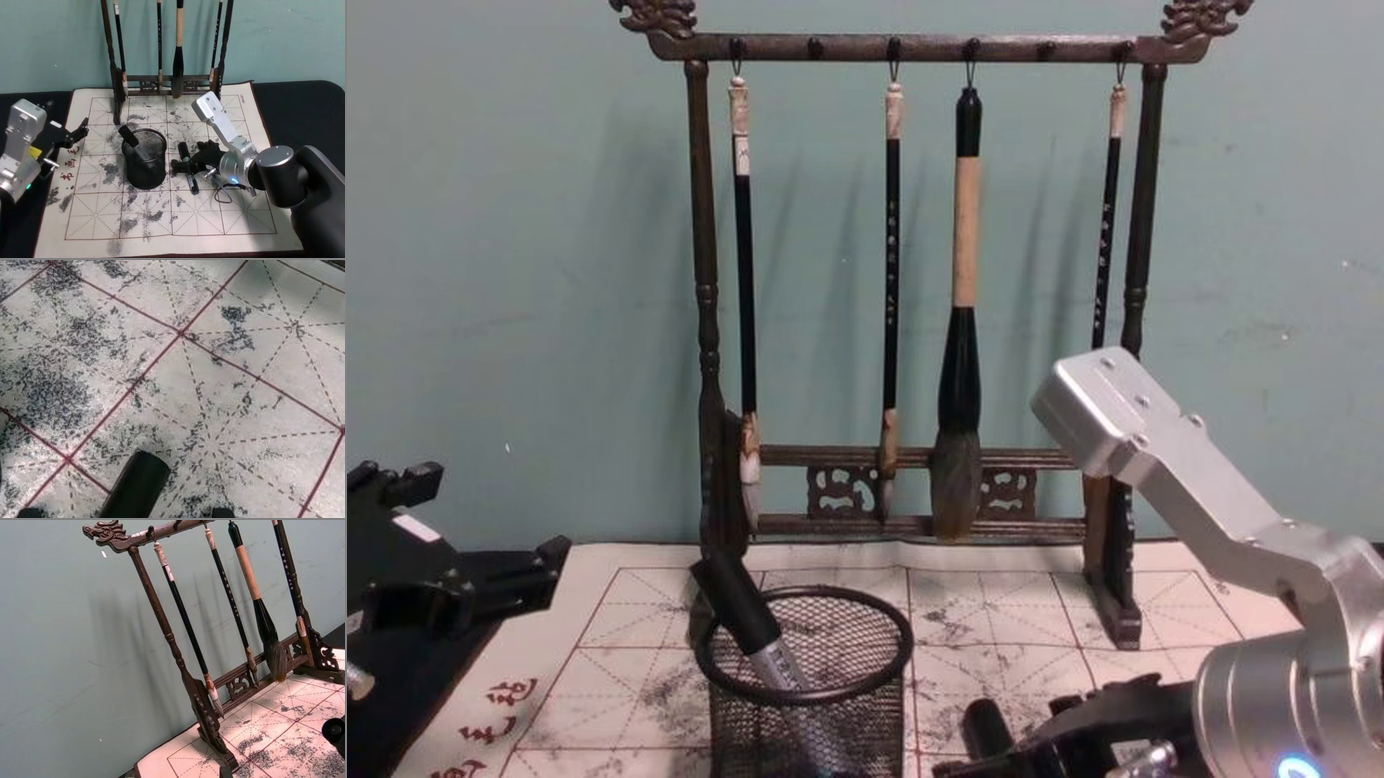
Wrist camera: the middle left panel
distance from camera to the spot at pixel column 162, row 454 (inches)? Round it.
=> About 8 inches.
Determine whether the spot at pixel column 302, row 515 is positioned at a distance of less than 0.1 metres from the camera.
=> Nope.
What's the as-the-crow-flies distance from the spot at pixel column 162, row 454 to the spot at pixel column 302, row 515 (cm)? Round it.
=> About 7 centimetres.
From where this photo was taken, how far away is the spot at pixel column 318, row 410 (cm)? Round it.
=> About 24 centimetres.
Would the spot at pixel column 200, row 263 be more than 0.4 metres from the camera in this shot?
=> Nope.
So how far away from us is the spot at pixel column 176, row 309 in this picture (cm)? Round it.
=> About 26 centimetres.
